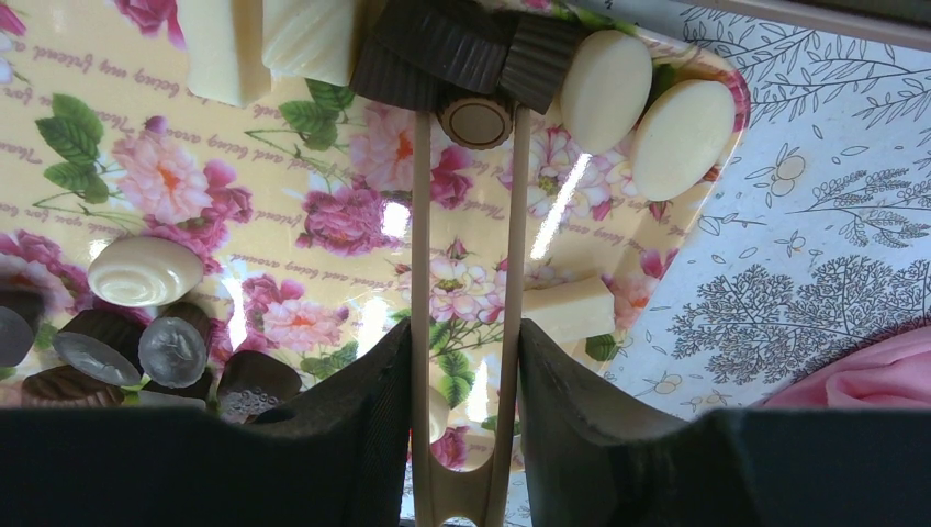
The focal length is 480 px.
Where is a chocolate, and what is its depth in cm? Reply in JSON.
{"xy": [94, 343], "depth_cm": 17.9}
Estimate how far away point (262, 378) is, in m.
0.205
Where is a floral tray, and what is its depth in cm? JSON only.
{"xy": [269, 183], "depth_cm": 16.2}
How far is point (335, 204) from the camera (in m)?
0.168
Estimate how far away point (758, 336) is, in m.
0.223
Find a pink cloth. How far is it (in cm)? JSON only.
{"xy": [881, 378], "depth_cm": 22.0}
